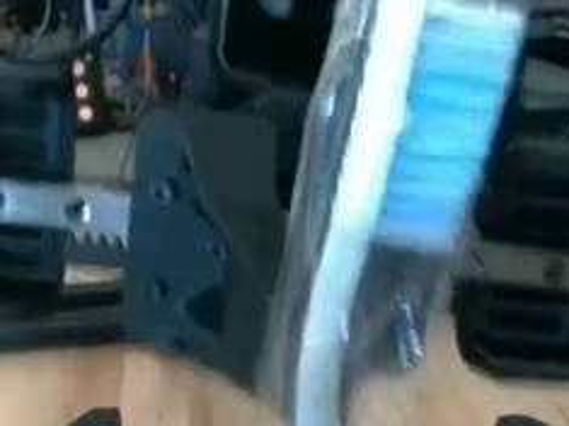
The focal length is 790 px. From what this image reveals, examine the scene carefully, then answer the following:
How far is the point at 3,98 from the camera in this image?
7.59 inches

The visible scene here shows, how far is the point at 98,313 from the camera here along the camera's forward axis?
61.5 centimetres

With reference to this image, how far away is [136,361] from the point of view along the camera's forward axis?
0.598m

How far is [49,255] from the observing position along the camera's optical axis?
20.2cm

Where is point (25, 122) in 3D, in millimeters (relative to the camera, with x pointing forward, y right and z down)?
(196, -65, -22)

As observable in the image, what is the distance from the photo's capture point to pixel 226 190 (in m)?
0.184

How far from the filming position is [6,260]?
20.1cm

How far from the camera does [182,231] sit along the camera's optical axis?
0.189 m

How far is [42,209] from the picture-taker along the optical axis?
0.642 feet

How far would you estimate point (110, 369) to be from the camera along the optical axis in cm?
58.6

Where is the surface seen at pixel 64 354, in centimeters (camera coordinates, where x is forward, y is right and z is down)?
(60.0, -17.4, 11.1)
